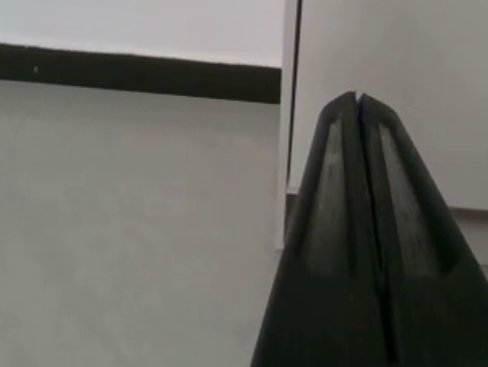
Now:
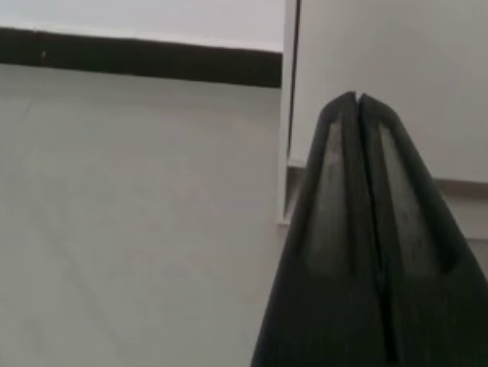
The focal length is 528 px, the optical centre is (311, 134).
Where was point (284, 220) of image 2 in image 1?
[283, 241]
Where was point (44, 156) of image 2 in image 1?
[35, 178]
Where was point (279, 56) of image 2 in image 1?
[279, 71]
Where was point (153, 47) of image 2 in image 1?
[148, 63]
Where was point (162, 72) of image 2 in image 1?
[158, 88]
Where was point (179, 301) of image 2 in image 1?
[173, 332]
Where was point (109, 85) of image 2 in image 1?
[103, 101]
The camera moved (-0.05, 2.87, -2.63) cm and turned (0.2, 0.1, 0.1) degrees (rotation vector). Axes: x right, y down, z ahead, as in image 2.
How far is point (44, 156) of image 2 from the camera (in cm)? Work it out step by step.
In image 1: (35, 178)
Lens distortion: small
Corrected for the turn = (35, 178) rotated by (-0.2, -0.1, -0.1) degrees = (34, 180)
Disparity in y = 180 - 156 = 24 px
Pixels from centre = 180 - 134 = 46 px
Depth = (focal length · move down - pixels from centre · move ahead) / disparity = (528 · 2.87 - 46 · (-2.63)) / 24 = (1515.36 - (-120.98)) / 24 = 1636.34 / 24 = 68.2 cm
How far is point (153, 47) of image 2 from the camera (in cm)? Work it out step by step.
In image 1: (148, 63)
Lens distortion: small
Corrected for the turn = (148, 63) rotated by (-0.2, -0.1, -0.1) degrees = (147, 65)
Disparity in y = 65 - 47 = 18 px
Pixels from centre = 65 - 134 = -69 px
Depth = (focal length · move down - pixels from centre · move ahead) / disparity = (528 · 2.87 - (-69) · (-2.63)) / 18 = (1515.36 - 181.47) / 18 = 1333.89 / 18 = 74.1 cm
